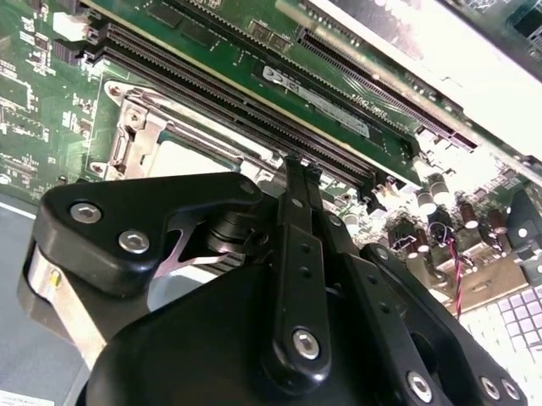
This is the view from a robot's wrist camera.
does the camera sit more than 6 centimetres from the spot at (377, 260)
Yes

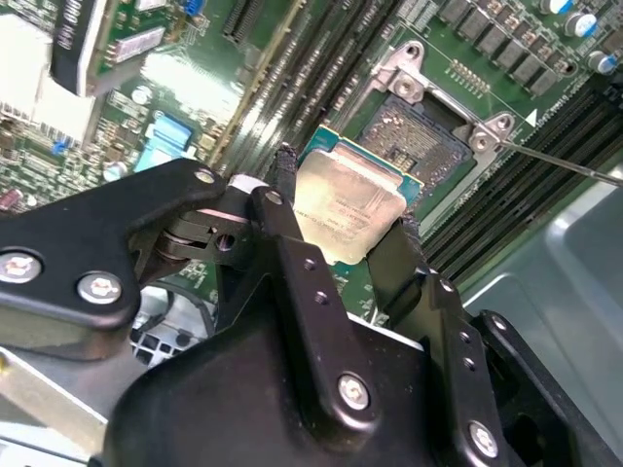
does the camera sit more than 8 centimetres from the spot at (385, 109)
Yes

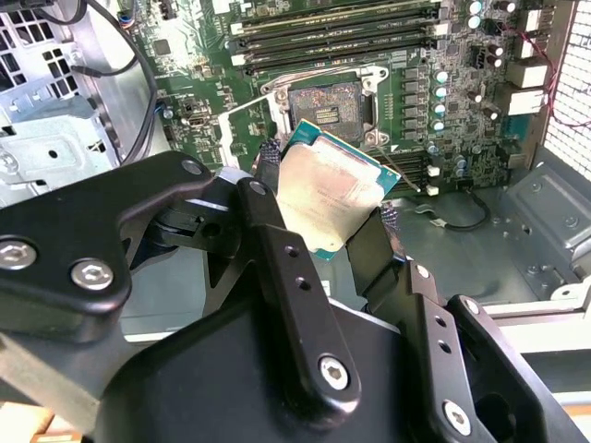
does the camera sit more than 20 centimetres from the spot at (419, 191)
Yes

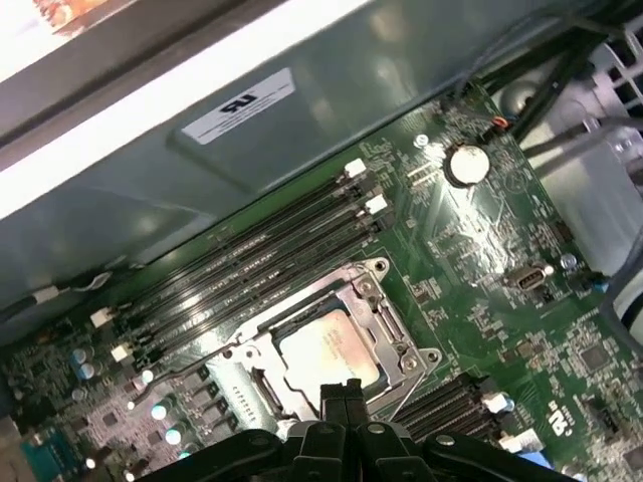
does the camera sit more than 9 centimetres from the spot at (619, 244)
Yes

